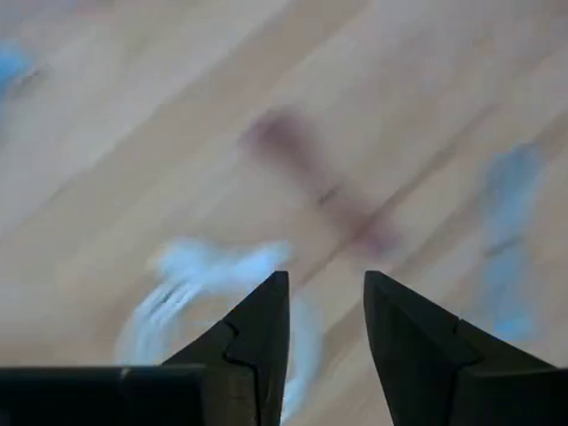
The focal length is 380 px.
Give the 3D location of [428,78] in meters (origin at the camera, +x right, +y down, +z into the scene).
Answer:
(0.129, -0.119, 0.338)

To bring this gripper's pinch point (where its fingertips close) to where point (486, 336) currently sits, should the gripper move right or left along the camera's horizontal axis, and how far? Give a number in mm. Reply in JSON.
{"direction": "right", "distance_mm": 25}

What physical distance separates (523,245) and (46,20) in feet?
1.502

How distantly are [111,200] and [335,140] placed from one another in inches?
7.75

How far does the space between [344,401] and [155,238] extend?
21.2 cm

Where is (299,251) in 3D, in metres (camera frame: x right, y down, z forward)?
(0.014, 0.033, 0.326)

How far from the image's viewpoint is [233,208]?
12.85 inches

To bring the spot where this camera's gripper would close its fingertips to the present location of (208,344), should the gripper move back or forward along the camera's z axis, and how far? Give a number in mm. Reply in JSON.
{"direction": "back", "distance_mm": 44}

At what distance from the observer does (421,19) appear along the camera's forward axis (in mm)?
341

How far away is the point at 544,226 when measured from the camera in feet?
1.099

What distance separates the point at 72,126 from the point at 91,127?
0.052 feet

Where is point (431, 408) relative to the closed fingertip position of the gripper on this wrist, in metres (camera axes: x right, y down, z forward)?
(0.014, 0.014, -0.044)

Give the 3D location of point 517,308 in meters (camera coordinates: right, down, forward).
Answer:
(0.205, 0.083, 0.330)

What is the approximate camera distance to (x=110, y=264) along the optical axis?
1.052ft

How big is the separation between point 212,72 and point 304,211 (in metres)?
0.144

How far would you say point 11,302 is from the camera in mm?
316

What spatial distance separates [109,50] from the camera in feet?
1.081

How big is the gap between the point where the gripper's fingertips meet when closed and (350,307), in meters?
0.229

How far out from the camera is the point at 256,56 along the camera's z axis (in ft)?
1.096

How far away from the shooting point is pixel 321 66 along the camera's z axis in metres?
0.335

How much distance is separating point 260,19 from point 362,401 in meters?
0.342

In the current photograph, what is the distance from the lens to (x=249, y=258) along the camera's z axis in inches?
12.72
